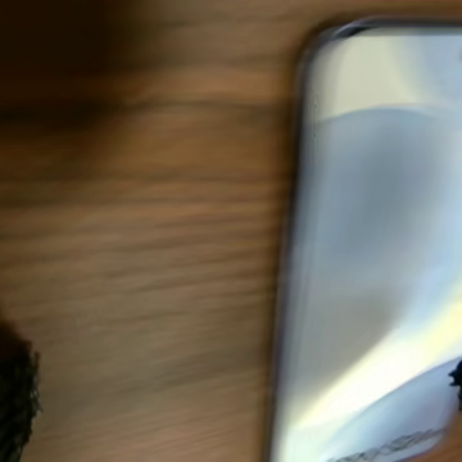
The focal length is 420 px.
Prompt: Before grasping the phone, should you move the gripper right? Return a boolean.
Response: True

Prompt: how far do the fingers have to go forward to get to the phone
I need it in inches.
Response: 1.3 in.

